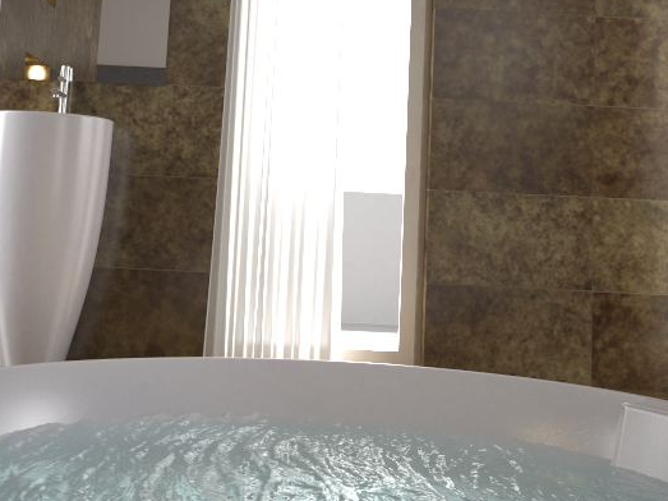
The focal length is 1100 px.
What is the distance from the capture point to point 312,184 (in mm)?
4269

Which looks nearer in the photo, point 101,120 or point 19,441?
point 19,441

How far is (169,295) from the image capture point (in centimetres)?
430

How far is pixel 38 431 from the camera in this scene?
97.7 inches

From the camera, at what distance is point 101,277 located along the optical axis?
4287mm

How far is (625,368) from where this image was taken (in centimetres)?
435

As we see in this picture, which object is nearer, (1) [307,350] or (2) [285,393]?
(2) [285,393]

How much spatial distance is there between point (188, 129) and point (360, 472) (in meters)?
2.27

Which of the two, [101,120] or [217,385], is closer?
[217,385]

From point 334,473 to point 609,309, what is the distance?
7.73ft

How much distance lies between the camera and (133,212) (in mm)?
4280

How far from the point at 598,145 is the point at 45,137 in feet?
6.89

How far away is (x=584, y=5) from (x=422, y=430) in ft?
7.26

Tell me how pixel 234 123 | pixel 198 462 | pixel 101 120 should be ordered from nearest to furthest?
pixel 198 462 → pixel 101 120 → pixel 234 123

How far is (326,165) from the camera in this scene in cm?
429

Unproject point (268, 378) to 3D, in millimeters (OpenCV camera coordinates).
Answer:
(-167, 319, 2917)

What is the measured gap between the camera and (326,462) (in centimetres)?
234

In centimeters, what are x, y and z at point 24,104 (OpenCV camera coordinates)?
(-121, -57, 426)

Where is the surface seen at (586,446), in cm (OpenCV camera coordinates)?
(57, 43, 264)

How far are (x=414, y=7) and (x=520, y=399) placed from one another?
2080 millimetres

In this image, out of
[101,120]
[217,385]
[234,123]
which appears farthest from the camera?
[234,123]

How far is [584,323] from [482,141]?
0.79 metres

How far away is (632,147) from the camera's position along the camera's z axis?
4327mm
